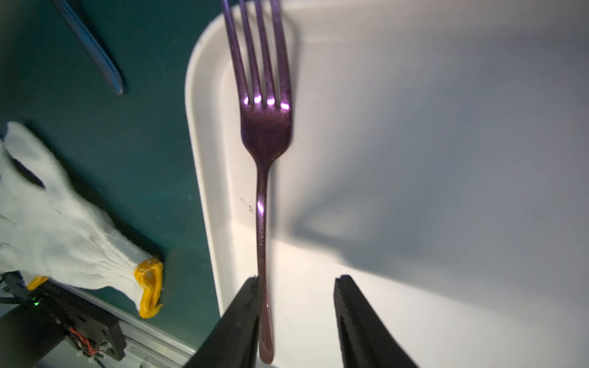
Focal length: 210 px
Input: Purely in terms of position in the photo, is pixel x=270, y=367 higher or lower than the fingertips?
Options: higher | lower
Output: lower
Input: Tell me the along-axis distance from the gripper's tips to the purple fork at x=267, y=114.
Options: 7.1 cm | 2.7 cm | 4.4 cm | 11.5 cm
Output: 2.7 cm
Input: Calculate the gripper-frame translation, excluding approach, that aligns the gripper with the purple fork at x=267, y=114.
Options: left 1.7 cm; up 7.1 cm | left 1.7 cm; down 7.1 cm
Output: left 1.7 cm; up 7.1 cm
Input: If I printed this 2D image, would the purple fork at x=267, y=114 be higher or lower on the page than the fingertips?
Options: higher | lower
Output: higher
